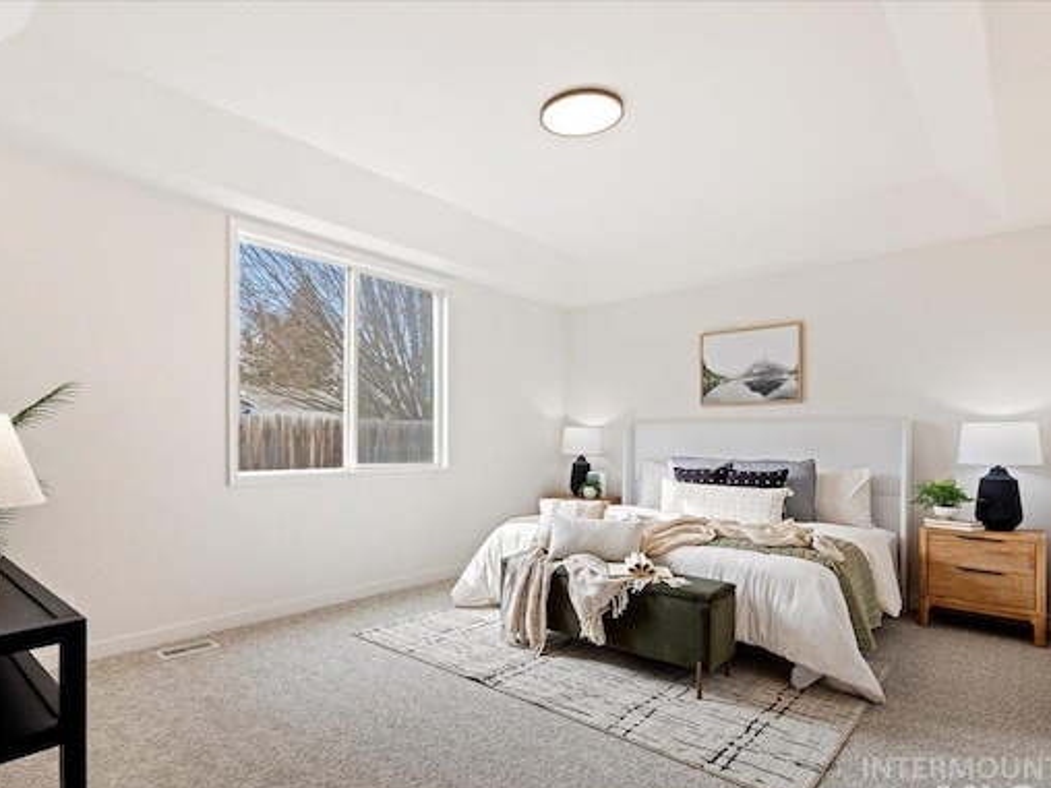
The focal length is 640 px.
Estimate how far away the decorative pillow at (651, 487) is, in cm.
509.0
